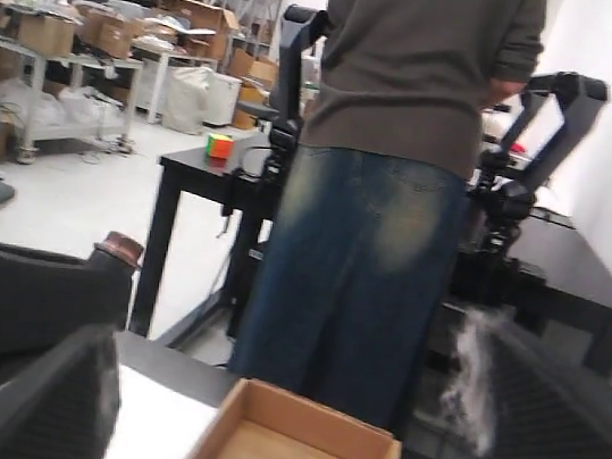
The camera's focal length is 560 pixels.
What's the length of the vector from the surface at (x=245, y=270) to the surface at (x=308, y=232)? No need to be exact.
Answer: 1.1 meters
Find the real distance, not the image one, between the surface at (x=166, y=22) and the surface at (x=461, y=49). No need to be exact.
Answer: 4.5 meters
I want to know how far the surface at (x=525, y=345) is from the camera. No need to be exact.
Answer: 0.1 meters
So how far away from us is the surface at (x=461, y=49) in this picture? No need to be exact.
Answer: 1.0 meters
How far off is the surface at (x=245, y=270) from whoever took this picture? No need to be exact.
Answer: 2.1 meters
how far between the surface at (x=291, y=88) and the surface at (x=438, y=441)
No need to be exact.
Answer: 1.2 meters
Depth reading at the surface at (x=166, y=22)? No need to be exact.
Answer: 5.0 meters
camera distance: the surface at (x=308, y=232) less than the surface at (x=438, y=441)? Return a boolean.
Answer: true
